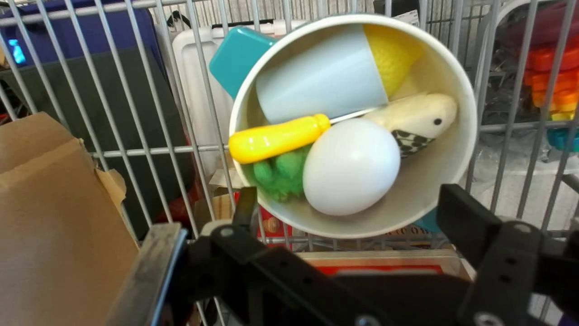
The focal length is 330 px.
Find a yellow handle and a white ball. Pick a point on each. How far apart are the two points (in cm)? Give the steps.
Yellow handle: pixel (264, 141), depth ≈ 16.5 cm
White ball: pixel (353, 161), depth ≈ 15.5 cm
Difference across the image ≈ 4.3 cm
Depth difference = 16.5 − 15.5 = 1.0 cm
Distance = √(difference across the image² + depth difference²) = √(4.3² + 1.0²) = 4.4 cm
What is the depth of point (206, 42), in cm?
61.8
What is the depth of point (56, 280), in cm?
24.8
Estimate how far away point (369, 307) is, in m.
0.07
